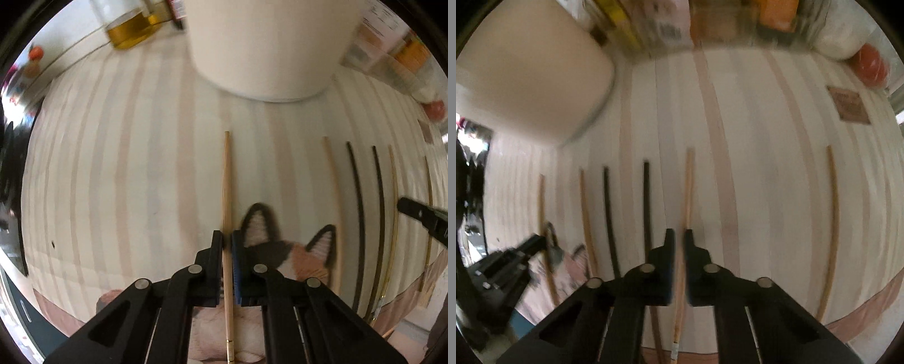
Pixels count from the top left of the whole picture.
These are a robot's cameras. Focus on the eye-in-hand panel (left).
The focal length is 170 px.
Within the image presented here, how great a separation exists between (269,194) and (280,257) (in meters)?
0.05

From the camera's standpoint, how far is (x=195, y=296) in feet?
0.20

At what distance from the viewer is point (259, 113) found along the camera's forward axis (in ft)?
0.48

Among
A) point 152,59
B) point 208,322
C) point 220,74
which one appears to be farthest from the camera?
point 152,59

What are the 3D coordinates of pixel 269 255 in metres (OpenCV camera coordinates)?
(0.034, 0.051, 0.124)

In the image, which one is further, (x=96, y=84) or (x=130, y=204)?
(x=96, y=84)

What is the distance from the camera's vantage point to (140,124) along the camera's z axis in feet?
0.49

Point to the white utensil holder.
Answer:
[268, 47]

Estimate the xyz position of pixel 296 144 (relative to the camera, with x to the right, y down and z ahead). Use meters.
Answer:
(0.064, -0.042, 0.141)

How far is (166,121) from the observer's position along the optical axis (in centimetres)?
14.9

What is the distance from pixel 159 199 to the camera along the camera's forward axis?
0.14 m

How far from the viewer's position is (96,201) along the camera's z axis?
0.14 metres

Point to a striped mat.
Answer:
(139, 156)

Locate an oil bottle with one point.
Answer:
(131, 28)

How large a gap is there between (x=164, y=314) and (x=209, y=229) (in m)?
0.09

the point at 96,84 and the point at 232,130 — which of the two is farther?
the point at 96,84

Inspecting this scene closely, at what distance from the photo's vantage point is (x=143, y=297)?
53 millimetres

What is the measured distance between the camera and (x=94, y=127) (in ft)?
0.51

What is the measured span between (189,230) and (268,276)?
0.267ft

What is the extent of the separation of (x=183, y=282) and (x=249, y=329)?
0.10 meters
